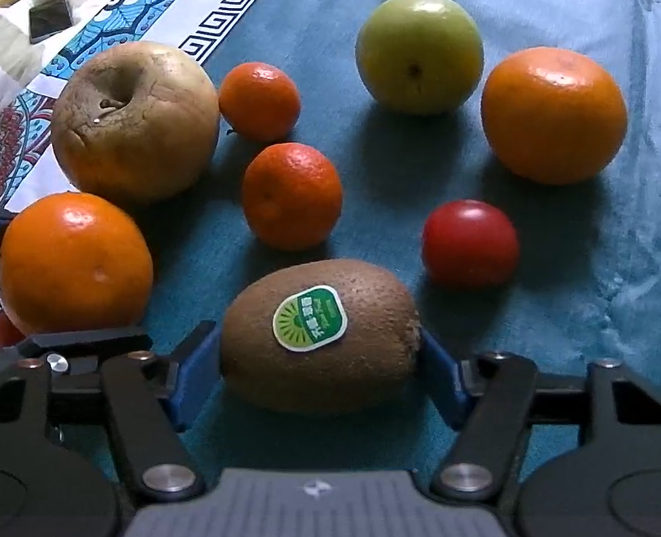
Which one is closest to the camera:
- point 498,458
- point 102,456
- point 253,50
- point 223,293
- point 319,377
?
point 498,458

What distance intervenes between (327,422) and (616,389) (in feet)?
0.339

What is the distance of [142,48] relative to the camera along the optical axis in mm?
180

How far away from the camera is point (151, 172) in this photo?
0.593ft

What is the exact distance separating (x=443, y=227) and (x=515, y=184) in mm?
49

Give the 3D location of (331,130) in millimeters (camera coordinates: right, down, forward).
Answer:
(1, -61, 220)

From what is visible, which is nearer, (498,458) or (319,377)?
(498,458)

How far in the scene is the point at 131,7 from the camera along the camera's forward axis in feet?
0.994

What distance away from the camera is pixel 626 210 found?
17.5cm

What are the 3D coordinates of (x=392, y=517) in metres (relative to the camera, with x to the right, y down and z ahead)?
(0.007, 0.029, 0.054)

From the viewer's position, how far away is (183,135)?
0.590 ft

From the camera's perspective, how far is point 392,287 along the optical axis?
13.5 cm

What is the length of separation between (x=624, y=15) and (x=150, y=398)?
288mm

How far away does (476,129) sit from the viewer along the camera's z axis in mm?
206

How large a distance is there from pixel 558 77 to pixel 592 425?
0.439 feet

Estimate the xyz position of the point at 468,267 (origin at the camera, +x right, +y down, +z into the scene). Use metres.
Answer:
(0.045, 0.000, 0.163)

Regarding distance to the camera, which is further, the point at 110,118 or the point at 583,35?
the point at 583,35

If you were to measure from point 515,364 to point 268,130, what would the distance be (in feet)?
0.500

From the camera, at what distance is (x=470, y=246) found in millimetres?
161

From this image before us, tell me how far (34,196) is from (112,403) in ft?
0.690

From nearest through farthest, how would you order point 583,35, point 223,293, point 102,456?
point 102,456 → point 223,293 → point 583,35

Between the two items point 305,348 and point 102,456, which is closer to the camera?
point 305,348

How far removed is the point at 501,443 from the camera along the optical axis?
0.069m
